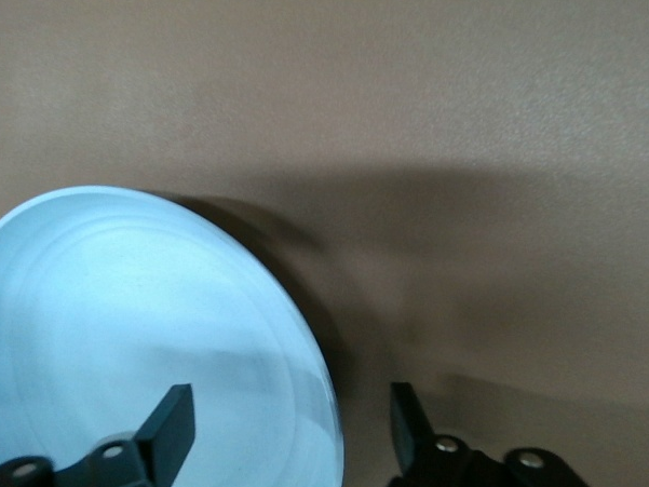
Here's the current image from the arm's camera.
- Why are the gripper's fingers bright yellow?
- They aren't; they're black.
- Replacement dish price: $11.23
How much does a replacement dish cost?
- $11.23
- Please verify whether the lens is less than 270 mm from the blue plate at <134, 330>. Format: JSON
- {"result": true}
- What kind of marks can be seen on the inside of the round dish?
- Faint curved rings
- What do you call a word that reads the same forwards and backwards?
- It is called a palindrome.
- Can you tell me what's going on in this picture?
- A robot gripper is positioned over a pale blue round dish resting on a plain brownish surface with soft shadows.
